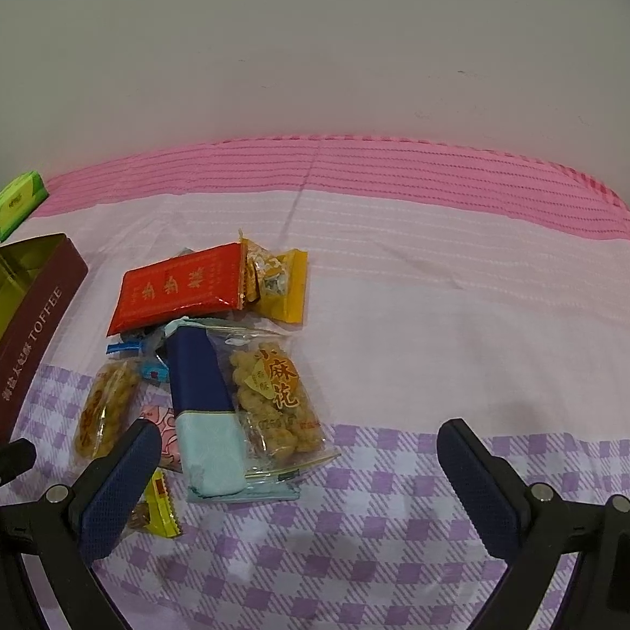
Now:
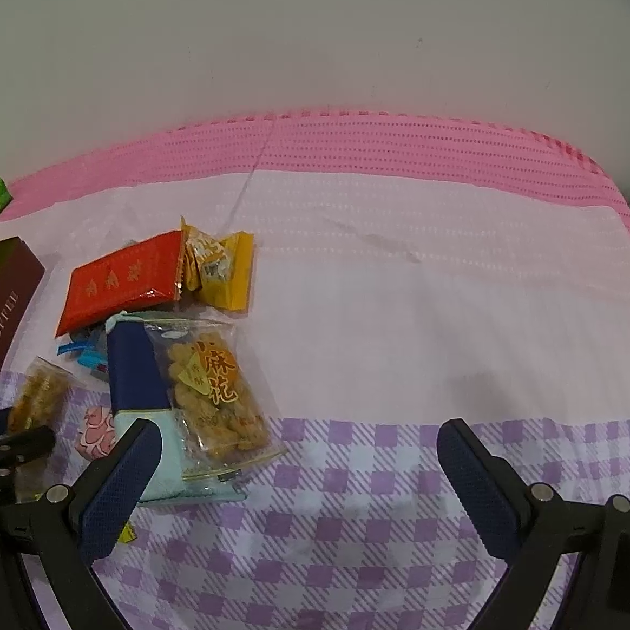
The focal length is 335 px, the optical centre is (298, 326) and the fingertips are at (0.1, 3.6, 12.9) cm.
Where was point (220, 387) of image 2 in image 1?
[283, 393]
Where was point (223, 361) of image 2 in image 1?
[286, 369]
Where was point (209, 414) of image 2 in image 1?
[274, 417]
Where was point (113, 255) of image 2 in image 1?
[172, 261]
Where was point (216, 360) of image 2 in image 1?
[279, 368]
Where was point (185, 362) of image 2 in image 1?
[250, 368]
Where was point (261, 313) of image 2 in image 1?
[315, 327]
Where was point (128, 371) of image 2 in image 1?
[191, 374]
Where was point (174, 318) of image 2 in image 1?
[232, 326]
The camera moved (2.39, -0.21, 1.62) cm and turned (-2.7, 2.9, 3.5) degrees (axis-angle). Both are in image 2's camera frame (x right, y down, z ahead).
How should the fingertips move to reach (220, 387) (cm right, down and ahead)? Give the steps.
Same point in image 1: (283, 393)
Lens distortion: small
With the camera's turn undone = (283, 393) rotated by (2.7, -2.9, -3.5) degrees = (270, 378)
Disparity in x = 270 - 220 = 50 px
Pixels from centre = 270 - 298 = -28 px
Depth = (focal length * move right - pixels from centre * move ahead) / disparity = (335 * 2.39 - (-28) * 1.62) / 50 = (800.65 - (-45.36)) / 50 = 846.01 / 50 = 16.9 cm
Right of the camera = (x - centre x) * depth / focal length = (220 - 298) * 16.9 / 335 = -3.9 cm
Down from the camera = (y - centre y) * depth / focal length = (387 - 326) * 16.9 / 335 = 3.1 cm
Offset = (right, down, depth) - fingertips = (-3.9, 3.1, 16.9) - (0.1, 3.6, 12.9) = (-4.0, -0.5, 4.0) cm
Between the fingers? no
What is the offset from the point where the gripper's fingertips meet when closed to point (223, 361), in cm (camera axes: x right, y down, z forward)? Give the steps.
Same point in image 1: (286, 369)
Lens distortion: small
With the camera's turn undone = (286, 369) rotated by (2.7, -2.9, -3.5) degrees = (271, 354)
Disparity in x = 271 - 223 = 48 px
Pixels from centre = 271 - 298 = -27 px
Depth = (focal length * move right - pixels from centre * move ahead) / disparity = (335 * 2.39 - (-27) * 1.62) / 48 = (800.65 - (-43.74)) / 48 = 844.39 / 48 = 17.6 cm
Right of the camera = (x - centre x) * depth / focal length = (223 - 298) * 17.6 / 335 = -3.9 cm
Down from the camera = (y - centre y) * depth / focal length = (361 - 326) * 17.6 / 335 = 1.8 cm
Offset = (right, down, depth) - fingertips = (-3.9, 1.8, 17.6) - (0.1, 3.6, 12.9) = (-4.0, -1.8, 4.7) cm
Between the fingers? no
